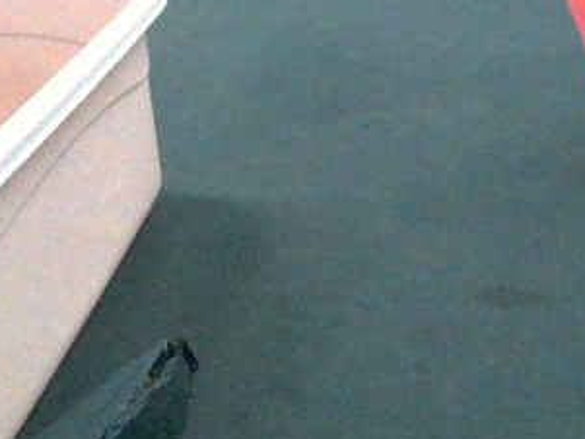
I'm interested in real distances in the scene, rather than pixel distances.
* **Euclidean distance the point at x=376, y=405 to the point at x=263, y=140:** 29.3 cm
* **the point at x=263, y=140 z-depth:** 62.4 cm
* **camera-to-point at x=568, y=323 distance:** 41.0 cm
* **camera-to-point at x=494, y=210 distance:** 51.1 cm
* **the point at x=276, y=319 depth value:** 44.0 cm
* **the point at x=428, y=247 z-depth:** 48.3 cm
* **camera-to-point at x=376, y=405 distance:** 38.1 cm
